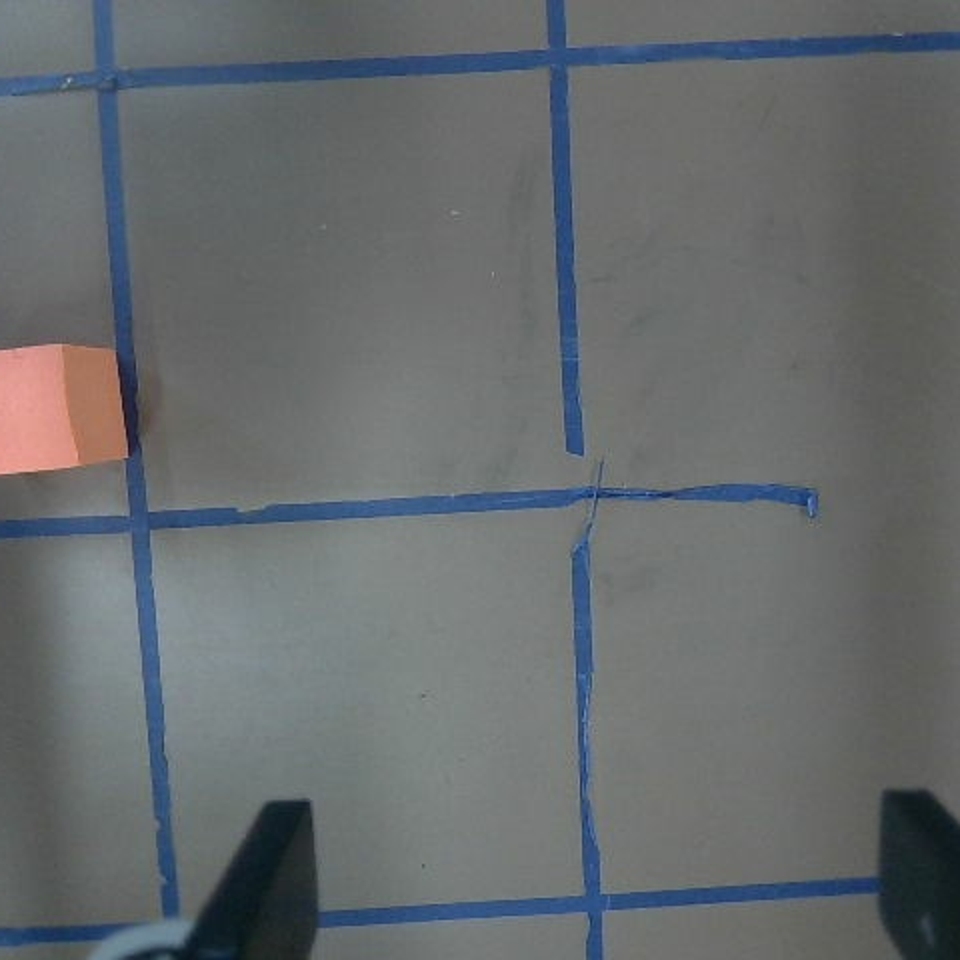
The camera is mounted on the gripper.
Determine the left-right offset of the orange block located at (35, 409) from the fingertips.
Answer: Left: 24.8 centimeters
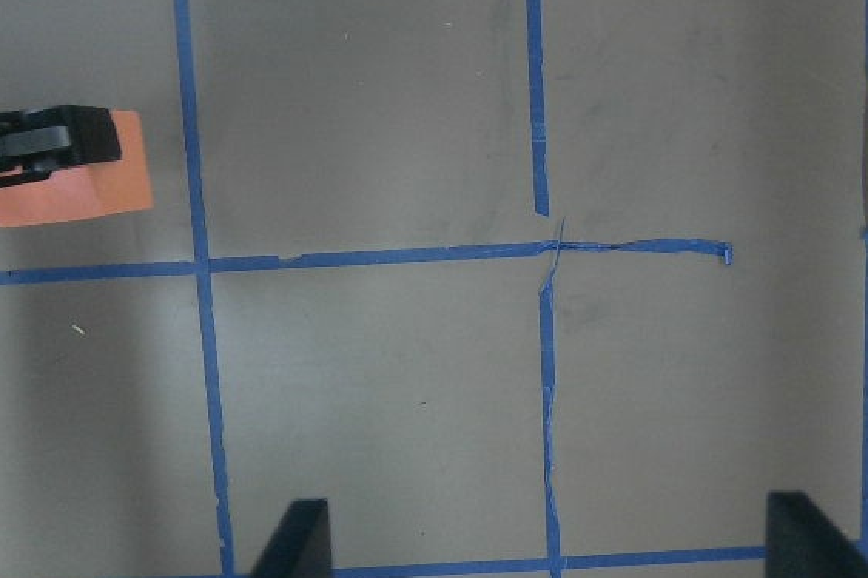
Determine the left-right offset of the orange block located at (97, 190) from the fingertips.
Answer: Left: 23.8 centimeters
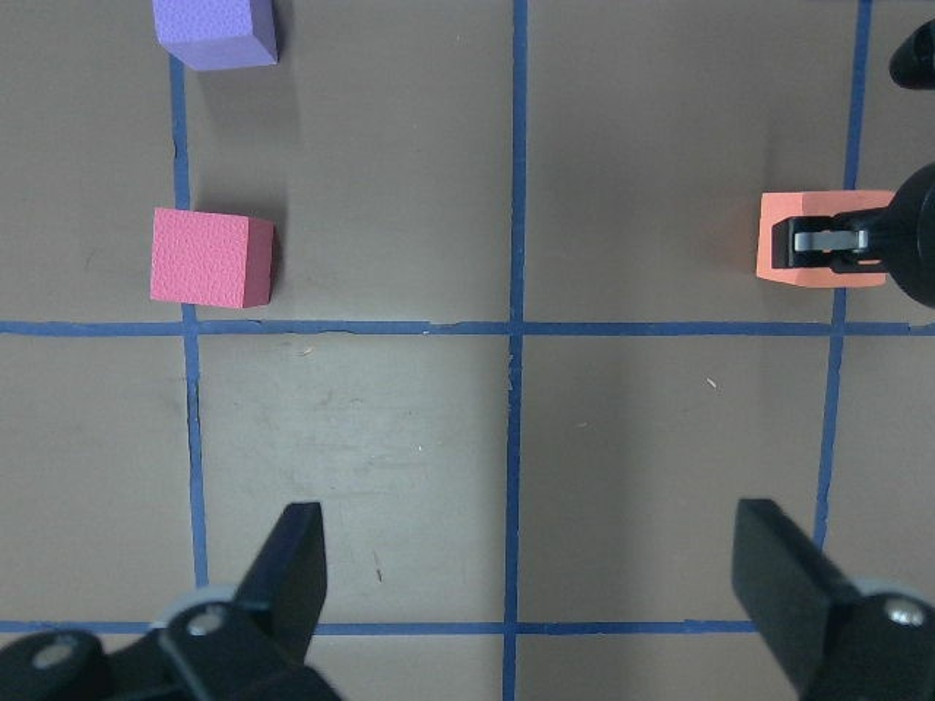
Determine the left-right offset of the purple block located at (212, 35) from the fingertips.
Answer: Left: 18.1 centimeters
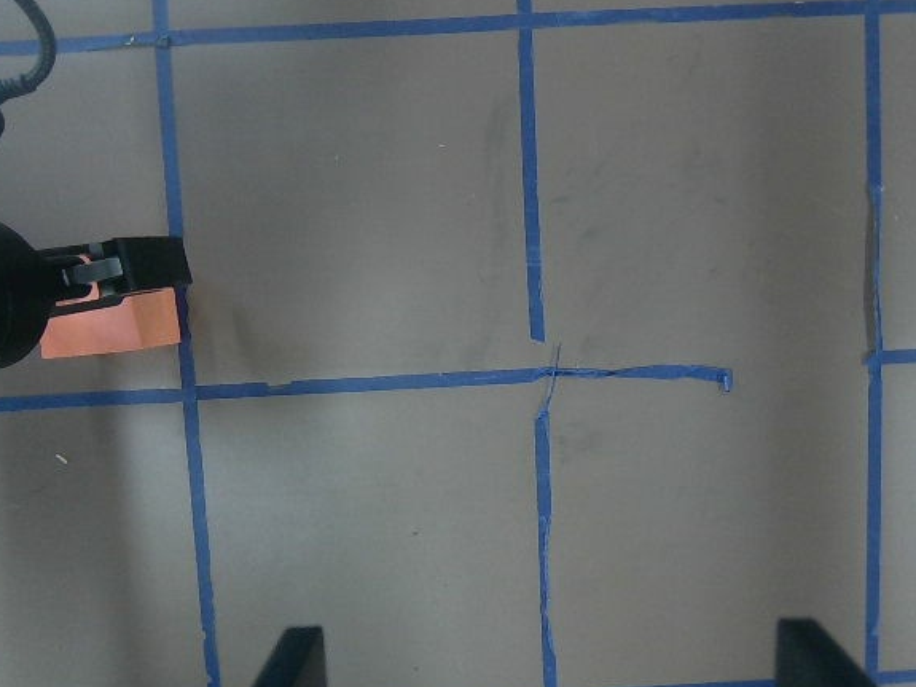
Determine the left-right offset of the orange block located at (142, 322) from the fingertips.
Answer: Left: 22.7 centimeters
